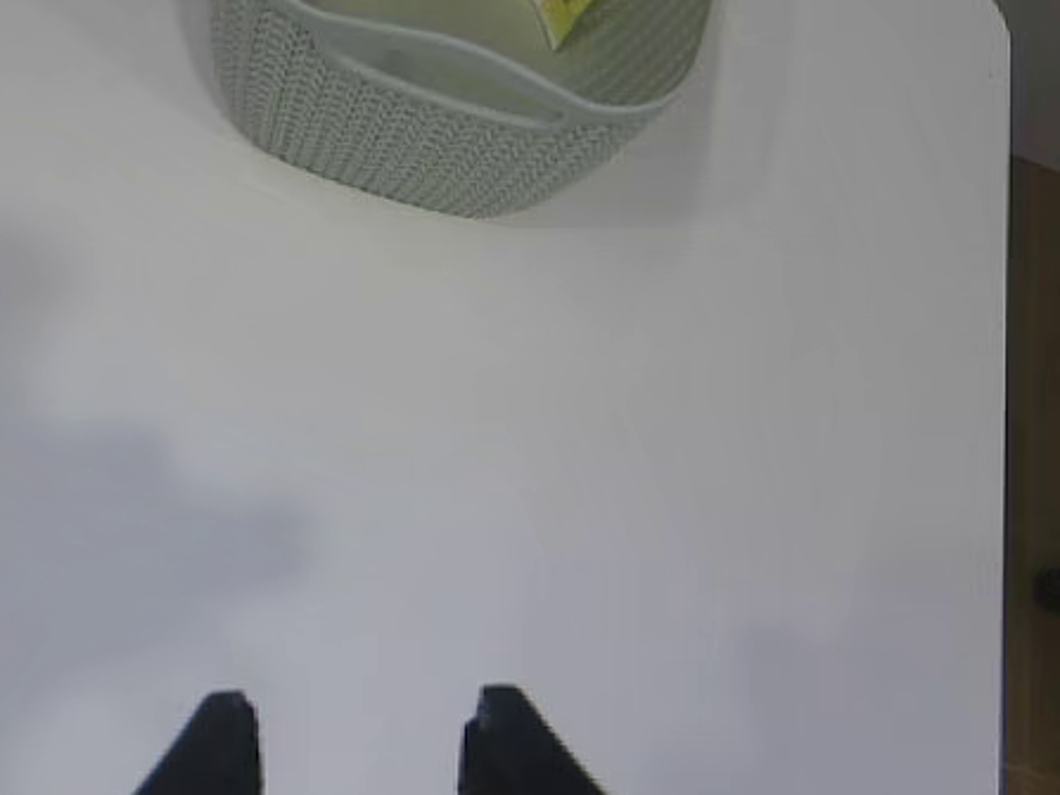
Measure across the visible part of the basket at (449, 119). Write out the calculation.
Physical size ≈ 14.5 cm
Opposite edges: (219, 85), (679, 85)
Size in the image = 679 - 219 = 460 px
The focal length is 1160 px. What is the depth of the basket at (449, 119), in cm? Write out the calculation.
Distance from the camera = focal length · physical size / size in the image = 1160 · 14.5 / 460 = 36.6 cm
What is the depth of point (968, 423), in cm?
44.9
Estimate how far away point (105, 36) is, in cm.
39.7
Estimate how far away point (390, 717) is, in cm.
35.5
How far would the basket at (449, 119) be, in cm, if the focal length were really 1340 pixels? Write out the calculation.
Distance from the camera = focal length · physical size / size in the image = 1340 · 14.5 / 460 = 42.2 cm
